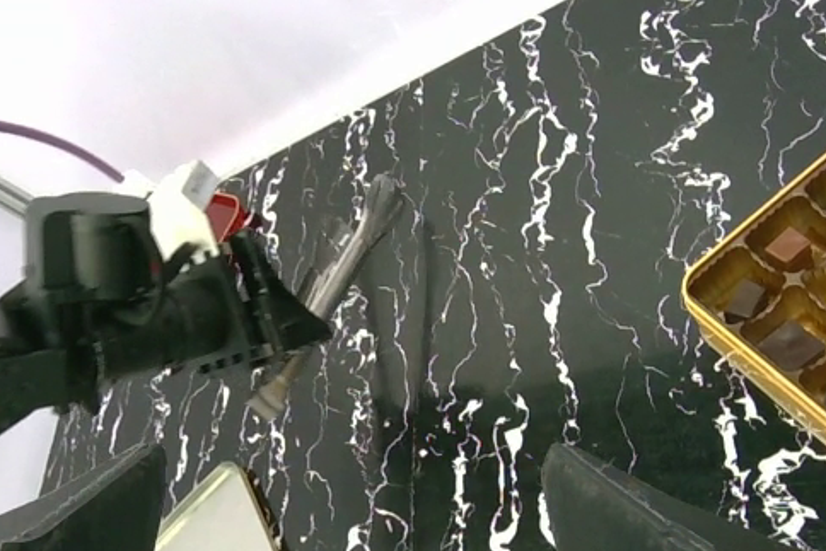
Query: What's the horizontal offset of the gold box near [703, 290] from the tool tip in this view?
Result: Right 21.8 centimetres
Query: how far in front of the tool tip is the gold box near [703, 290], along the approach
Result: 22.6 centimetres
